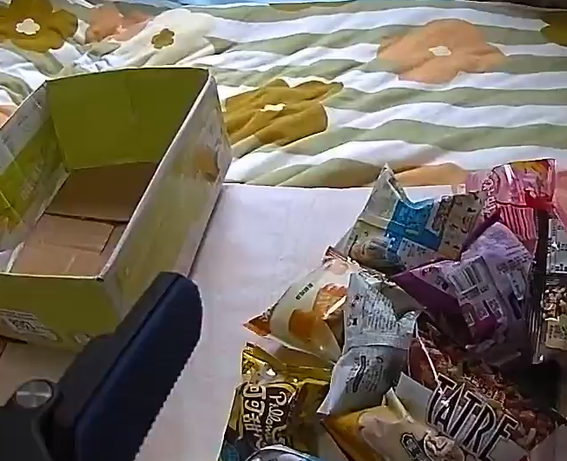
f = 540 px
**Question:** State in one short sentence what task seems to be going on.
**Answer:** The gripper seems to be packing the snack packets into the box.

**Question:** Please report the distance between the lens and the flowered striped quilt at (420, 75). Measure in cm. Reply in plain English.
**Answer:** The flowered striped quilt at (420, 75) appears at a camera distance of 103.3 centimetres.

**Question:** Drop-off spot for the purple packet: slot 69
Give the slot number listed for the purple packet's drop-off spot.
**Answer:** Slot 69

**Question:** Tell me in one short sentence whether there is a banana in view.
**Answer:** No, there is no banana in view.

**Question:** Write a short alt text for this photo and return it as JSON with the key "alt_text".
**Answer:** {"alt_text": "A gripper near an open green box and a pile of packaged snacks, with a patterned quilt behind them"}

